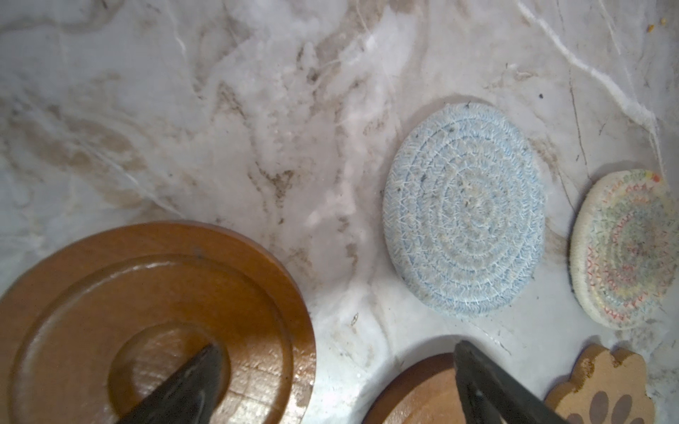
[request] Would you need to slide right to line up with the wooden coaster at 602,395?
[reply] Yes
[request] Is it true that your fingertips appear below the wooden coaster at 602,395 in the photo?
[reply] No
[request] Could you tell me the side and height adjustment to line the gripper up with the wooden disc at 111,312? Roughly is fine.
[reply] Left 0.08 m; up 0.02 m
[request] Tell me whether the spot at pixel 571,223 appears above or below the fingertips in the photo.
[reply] Above
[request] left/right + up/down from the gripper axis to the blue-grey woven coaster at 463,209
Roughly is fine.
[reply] Right 0.07 m; up 0.04 m
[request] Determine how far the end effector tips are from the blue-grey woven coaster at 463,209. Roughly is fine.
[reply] 0.10 m
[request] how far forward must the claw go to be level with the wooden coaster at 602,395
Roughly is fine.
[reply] 0.03 m
